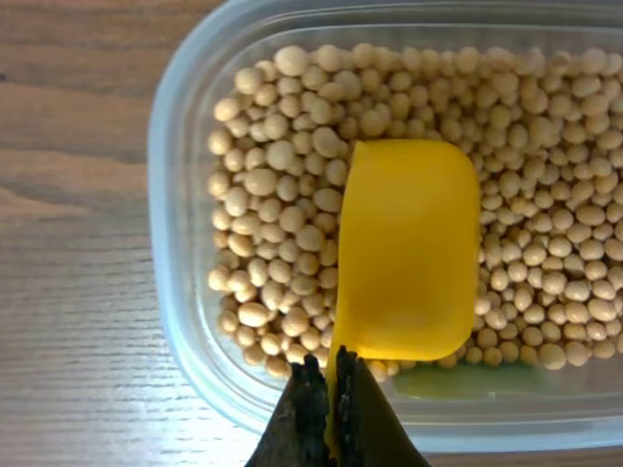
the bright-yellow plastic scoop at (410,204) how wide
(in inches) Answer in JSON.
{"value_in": 1.4}
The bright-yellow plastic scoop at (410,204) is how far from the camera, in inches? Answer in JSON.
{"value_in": 4.3}
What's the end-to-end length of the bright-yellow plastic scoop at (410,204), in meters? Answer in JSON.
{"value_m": 0.057}
